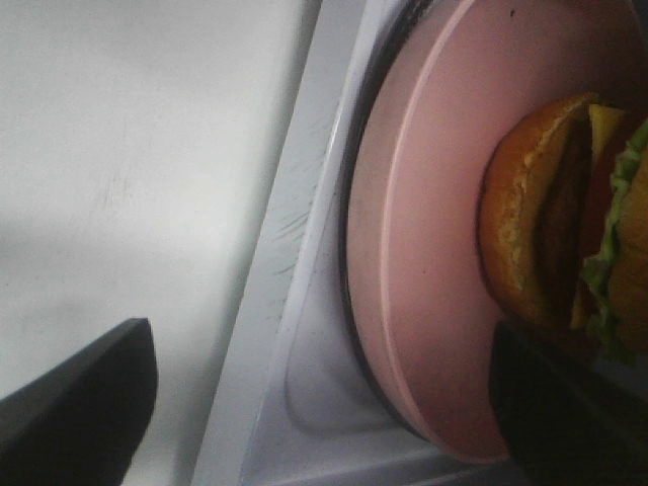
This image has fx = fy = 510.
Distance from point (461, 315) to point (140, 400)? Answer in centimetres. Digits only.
17.8
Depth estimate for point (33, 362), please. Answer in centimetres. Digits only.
17.5
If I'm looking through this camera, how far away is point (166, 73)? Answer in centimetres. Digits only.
18.5
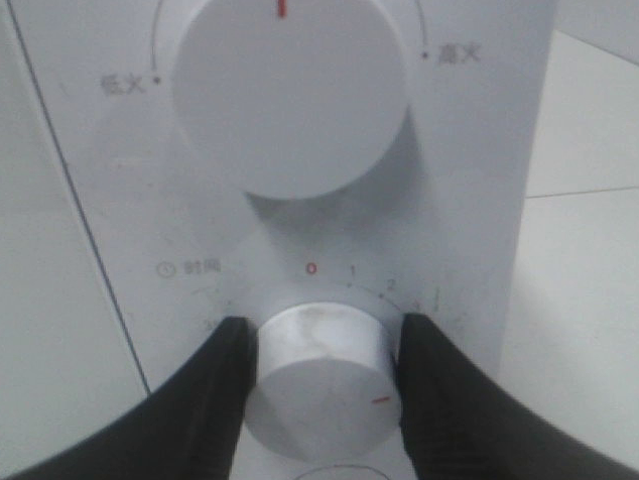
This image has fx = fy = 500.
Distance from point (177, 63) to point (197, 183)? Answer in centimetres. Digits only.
3.1
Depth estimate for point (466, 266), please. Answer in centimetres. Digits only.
11.8
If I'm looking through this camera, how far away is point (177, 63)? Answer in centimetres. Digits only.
7.7
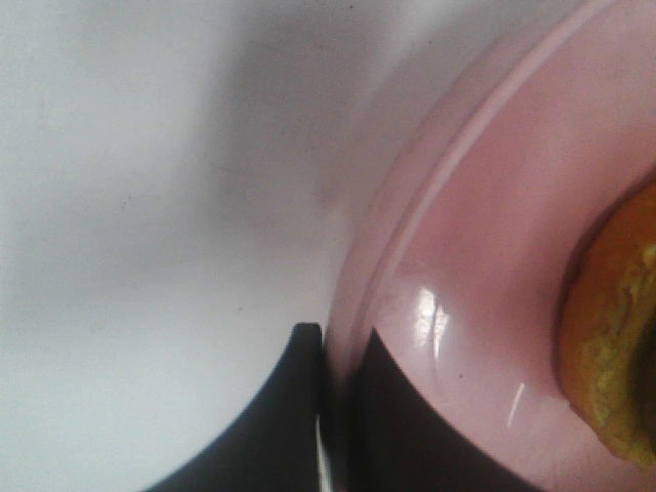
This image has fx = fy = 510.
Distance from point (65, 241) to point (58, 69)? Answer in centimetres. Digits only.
4.4
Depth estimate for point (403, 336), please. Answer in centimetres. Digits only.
12.1
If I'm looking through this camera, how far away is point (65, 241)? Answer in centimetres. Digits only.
13.8
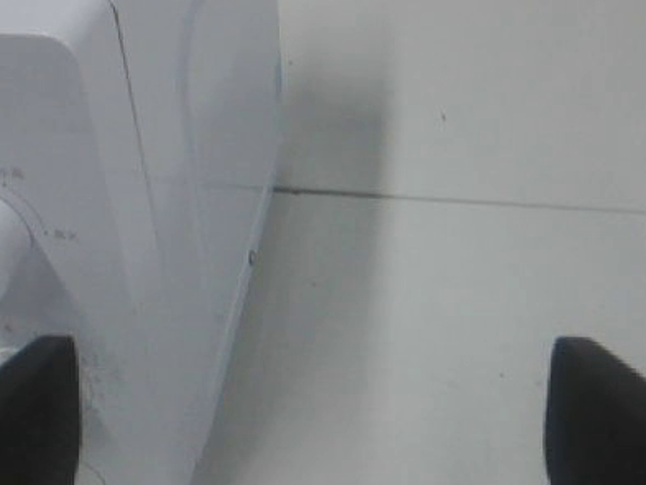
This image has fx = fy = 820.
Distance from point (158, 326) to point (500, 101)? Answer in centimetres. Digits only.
41.5
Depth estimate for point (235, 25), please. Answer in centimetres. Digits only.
40.8
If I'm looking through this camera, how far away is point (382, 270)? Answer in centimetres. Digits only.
50.9
